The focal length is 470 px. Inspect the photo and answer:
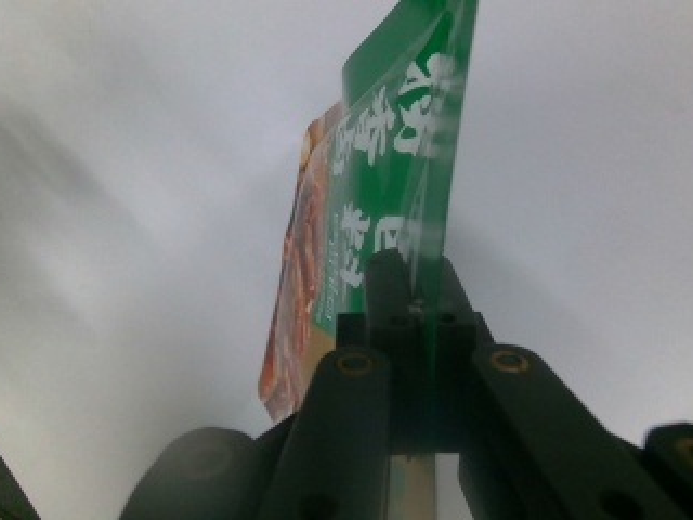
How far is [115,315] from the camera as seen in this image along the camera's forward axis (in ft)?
0.996

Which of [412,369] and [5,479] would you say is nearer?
[412,369]

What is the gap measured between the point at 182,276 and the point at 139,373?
0.068m

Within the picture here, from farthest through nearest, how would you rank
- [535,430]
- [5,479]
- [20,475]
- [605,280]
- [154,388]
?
[5,479] → [20,475] → [154,388] → [605,280] → [535,430]

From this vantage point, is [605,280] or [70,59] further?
[70,59]

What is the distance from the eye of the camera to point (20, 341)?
0.321 m

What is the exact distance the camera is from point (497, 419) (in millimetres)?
63

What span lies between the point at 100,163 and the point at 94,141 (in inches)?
0.62

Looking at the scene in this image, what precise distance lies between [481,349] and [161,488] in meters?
0.050

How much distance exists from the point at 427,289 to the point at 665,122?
214 millimetres

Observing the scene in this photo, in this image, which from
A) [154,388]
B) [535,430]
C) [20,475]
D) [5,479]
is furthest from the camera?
[5,479]

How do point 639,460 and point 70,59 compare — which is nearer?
point 639,460

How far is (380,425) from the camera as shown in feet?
0.198

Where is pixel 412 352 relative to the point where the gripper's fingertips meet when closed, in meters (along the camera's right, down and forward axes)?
(0.000, 0.008, -0.029)

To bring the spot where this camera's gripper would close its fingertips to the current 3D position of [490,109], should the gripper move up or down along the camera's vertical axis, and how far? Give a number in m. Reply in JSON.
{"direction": "up", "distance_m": 0.090}

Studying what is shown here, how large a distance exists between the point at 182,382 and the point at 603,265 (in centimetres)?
24.7

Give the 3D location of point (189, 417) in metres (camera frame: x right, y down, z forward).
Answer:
(-0.095, 0.095, 0.287)

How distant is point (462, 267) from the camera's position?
0.251 m

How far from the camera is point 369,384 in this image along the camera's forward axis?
0.070m

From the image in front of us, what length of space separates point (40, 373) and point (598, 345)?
13.51 inches

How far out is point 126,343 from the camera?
0.301 metres

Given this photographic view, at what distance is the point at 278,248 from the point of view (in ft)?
0.911

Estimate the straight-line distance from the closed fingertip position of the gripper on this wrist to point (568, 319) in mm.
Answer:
163

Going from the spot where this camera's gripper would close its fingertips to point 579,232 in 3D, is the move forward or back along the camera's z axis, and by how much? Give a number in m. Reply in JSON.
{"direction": "forward", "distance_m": 0.126}

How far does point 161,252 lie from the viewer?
29.8 cm

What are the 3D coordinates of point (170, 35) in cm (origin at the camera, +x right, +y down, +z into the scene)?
(-11.3, -14.4, 30.4)

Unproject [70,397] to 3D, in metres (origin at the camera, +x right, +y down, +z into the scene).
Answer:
(-0.180, 0.090, 0.309)
